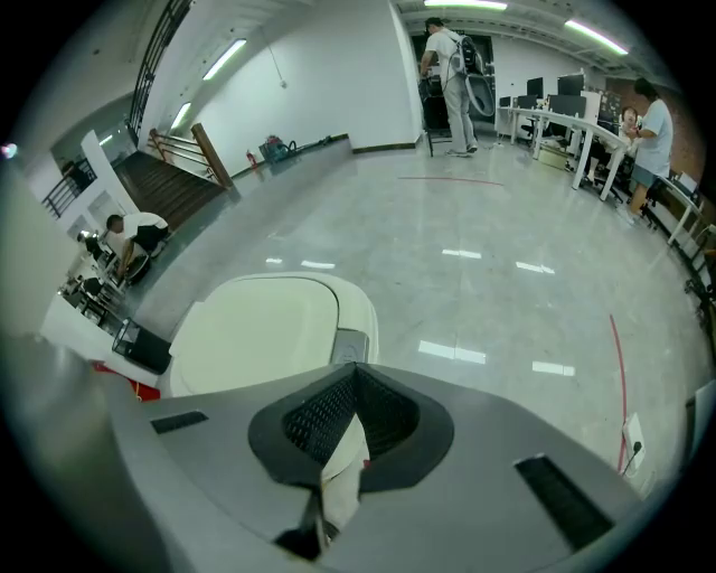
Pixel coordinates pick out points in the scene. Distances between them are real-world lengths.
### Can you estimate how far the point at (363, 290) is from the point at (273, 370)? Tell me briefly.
Close to 21.9 inches.

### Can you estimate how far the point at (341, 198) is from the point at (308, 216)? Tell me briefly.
Close to 12.2 inches.

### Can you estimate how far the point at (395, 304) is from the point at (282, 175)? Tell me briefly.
Close to 63.8 inches.

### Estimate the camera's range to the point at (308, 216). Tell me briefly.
Estimated at 47.0 inches.

